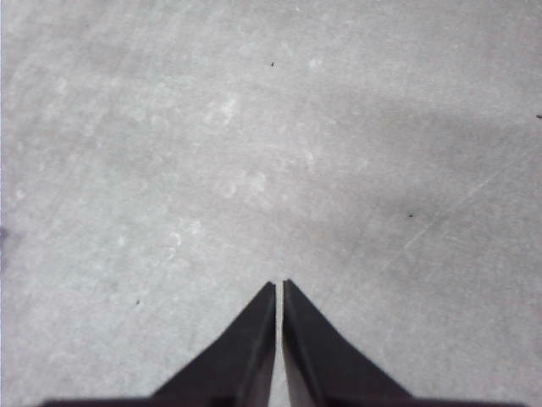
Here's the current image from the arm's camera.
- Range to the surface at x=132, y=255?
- 32.8 cm.
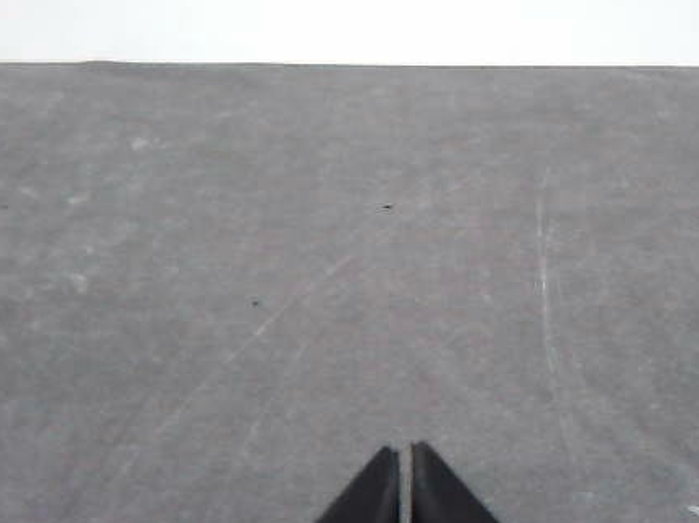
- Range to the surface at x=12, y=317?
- 36.0 cm.
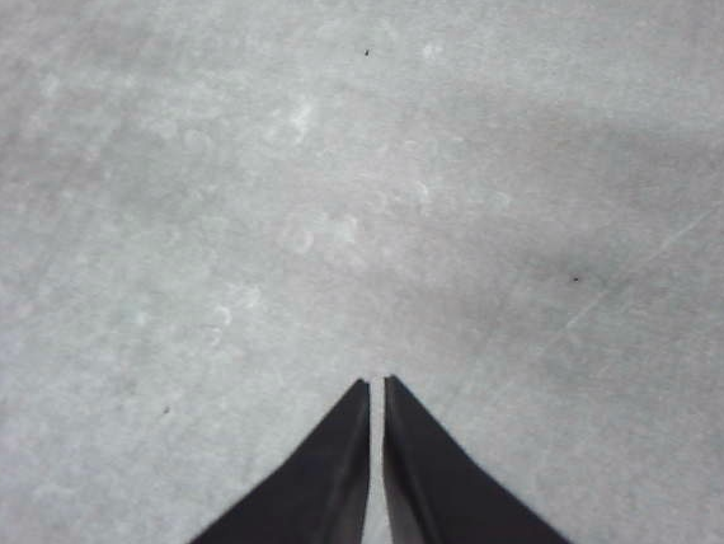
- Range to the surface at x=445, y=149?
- 32.6 cm.
